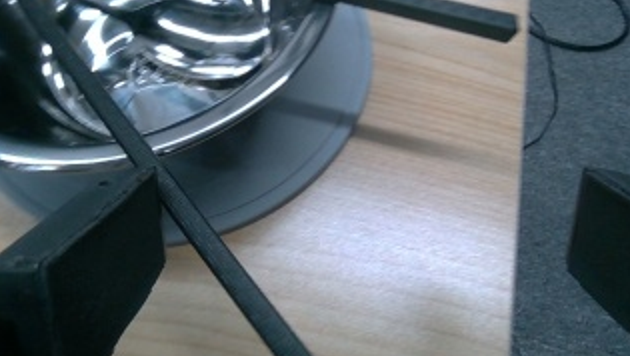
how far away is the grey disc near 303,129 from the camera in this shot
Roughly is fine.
around 16 cm

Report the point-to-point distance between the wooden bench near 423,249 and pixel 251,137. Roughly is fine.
around 7 cm

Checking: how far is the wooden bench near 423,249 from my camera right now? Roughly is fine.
around 15 cm

